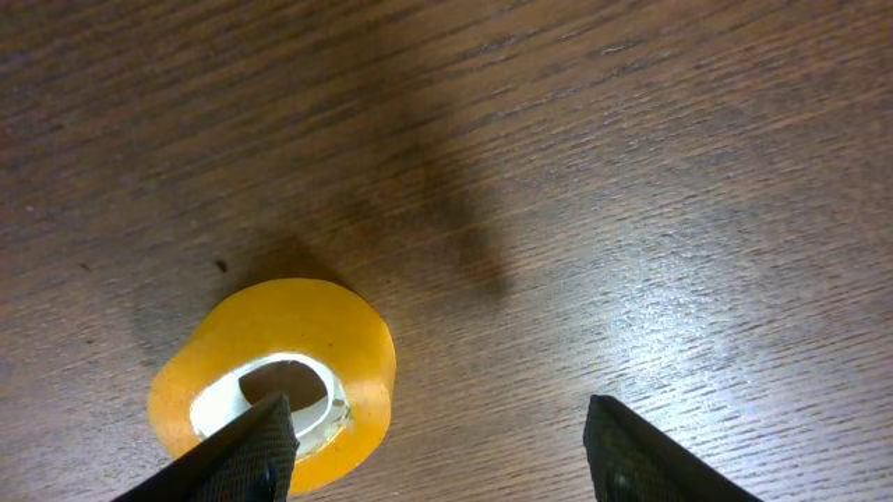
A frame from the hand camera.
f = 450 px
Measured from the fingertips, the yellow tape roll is 38 millimetres away.
